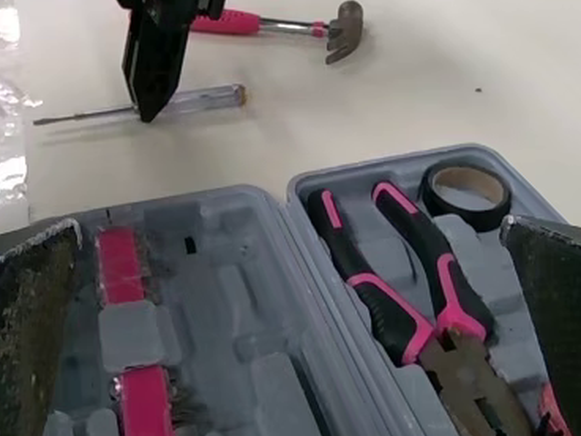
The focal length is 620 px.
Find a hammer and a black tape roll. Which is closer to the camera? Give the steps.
Hammer: pixel (343, 33), depth ≈ 43.7 cm
Black tape roll: pixel (455, 176), depth ≈ 30.6 cm
Depths: 30.6 < 43.7
Closer to the camera: black tape roll
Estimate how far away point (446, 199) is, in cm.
29.4
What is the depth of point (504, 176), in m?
0.309
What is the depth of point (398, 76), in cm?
41.5
